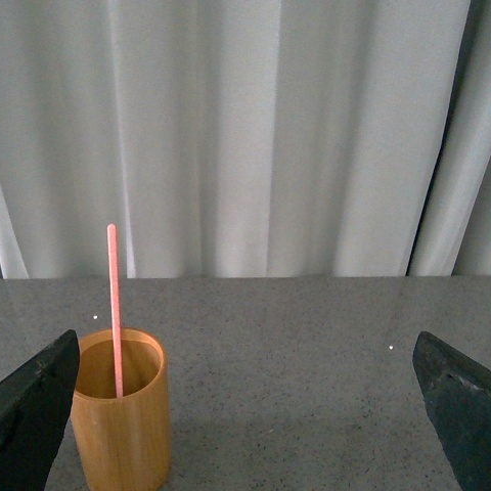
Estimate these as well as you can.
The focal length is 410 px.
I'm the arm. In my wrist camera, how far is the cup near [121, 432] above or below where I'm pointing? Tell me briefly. Just 0.193 metres down.
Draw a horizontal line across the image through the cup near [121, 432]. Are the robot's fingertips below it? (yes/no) No.
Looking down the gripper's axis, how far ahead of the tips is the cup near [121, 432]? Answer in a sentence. That'd be 0.114 metres.
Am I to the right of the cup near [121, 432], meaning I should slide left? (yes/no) Yes.
